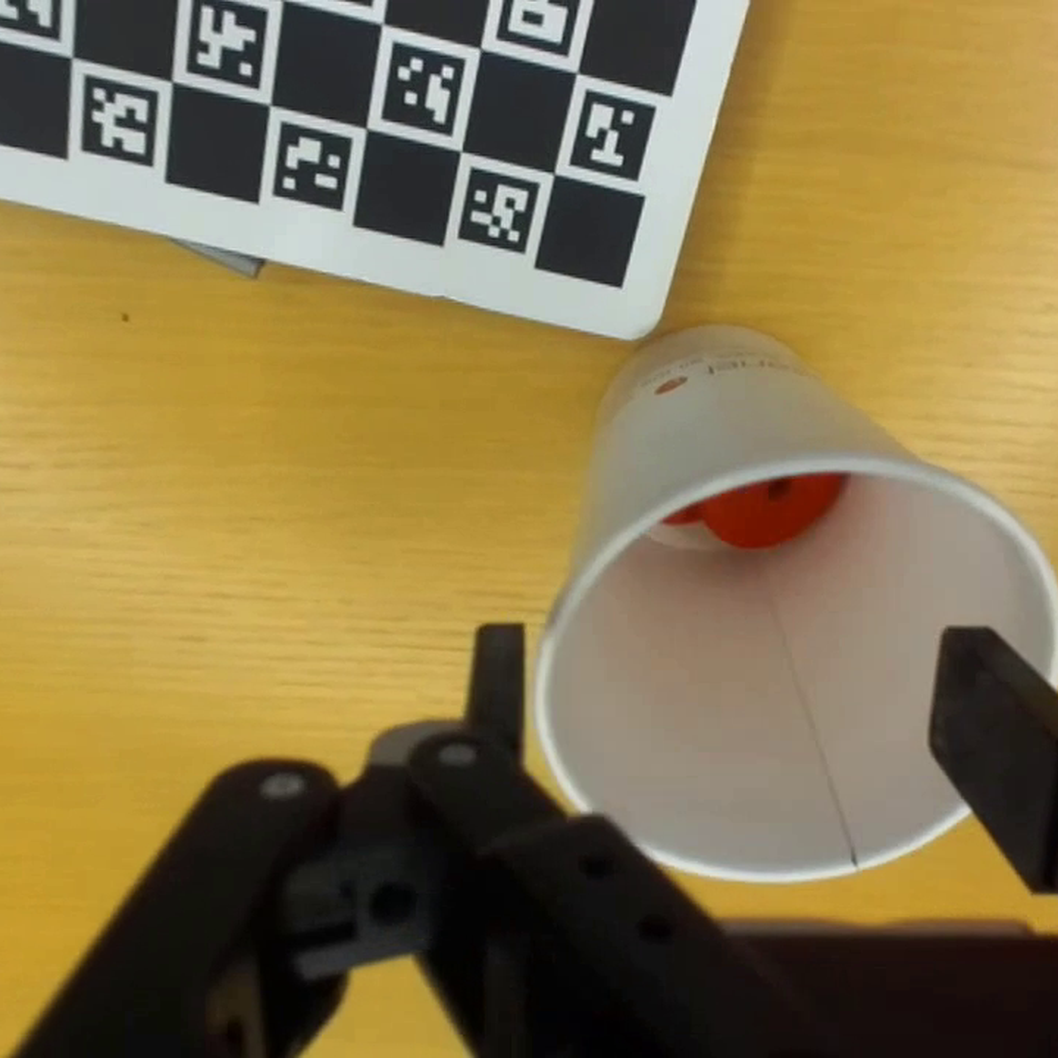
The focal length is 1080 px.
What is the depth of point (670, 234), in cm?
23.3
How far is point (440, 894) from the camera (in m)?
0.117
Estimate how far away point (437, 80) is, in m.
0.220
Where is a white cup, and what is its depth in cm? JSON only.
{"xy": [739, 663], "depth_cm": 24.6}
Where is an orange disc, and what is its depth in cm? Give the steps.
Location: (764, 512)
Endpoints: (711, 531), (841, 491)
Apparent size = sqrt((841 - 711)^2 + (531 - 491)^2) = 136 px
True size ≈ 3.4 cm
Depth = focal length * true size / apparent size = 1080 * 3.4 / 136 = 27.0 cm
